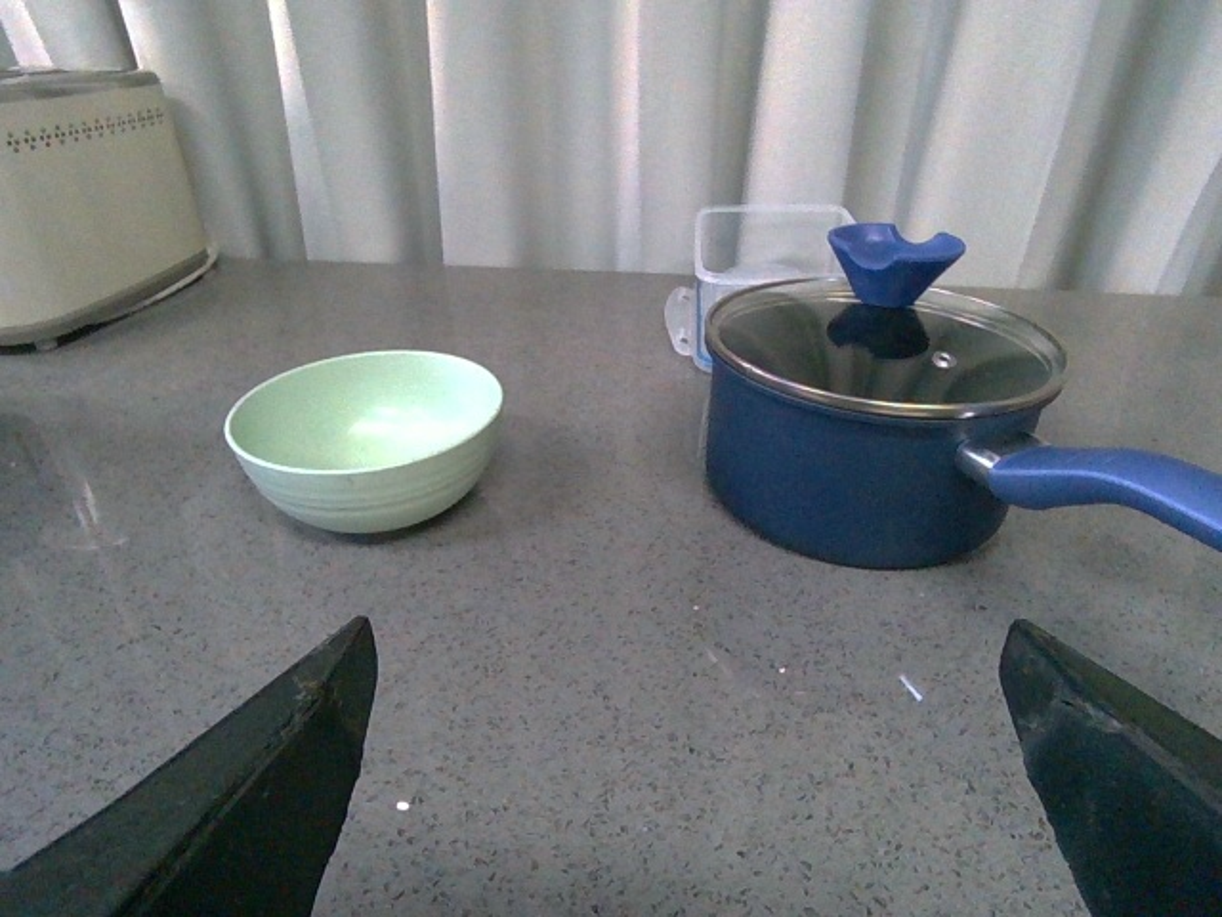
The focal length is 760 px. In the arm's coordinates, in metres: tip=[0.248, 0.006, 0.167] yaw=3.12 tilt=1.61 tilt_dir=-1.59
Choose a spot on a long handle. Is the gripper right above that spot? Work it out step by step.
Long handle: at (1108, 488)
Where the gripper would land: below the picture
Error right in the picture ≈ 0.160 m
Error up in the picture ≈ 0.147 m
Picture right, in the arm's axes = (cos(yaw), sin(yaw)) = (cos(3.12), sin(3.12)) = (-1.000, 0.022)
Picture up, in the arm's axes = (-sin(yaw), cos(yaw)) = (-0.022, -1.000)
Move = error right × picture right + error up × picture up = 0.160 × (-1.000, 0.022) + 0.147 × (-0.022, -1.000) = (-0.163, -0.143) m
New position = tip + move = (0.248, 0.006) + (-0.163, -0.143) = (0.085, -0.137) m
Length of the move = √((-0.163)² + (-0.143)²) = 0.217 m
Lined up (within 0.02 m)? 0.217 ≥ 0.02, so no
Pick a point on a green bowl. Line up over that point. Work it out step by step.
Green bowl: at (365, 436)
Where the gripper would land: below the picture
Error right in the picture ≈ -0.155 m
Error up in the picture ≈ 0.317 m
Picture right, in the arm's axes = (cos(yaw), sin(yaw)) = (cos(3.12), sin(3.12)) = (-1.000, 0.022)
Picture up, in the arm's axes = (-sin(yaw), cos(yaw)) = (-0.022, -1.000)
Move = error right × picture right + error up × picture up = -0.155 × (-1.000, 0.022) + 0.317 × (-0.022, -1.000) = (0.148, -0.320) m
New position = tip + move = (0.248, 0.006) + (0.148, -0.320) = (0.396, -0.314) m
Length of the move = √(0.148² + (-0.320)²) = 0.353 m
Lined up before moving (within 0.02 m)? 0.353 ≥ 0.02, so no
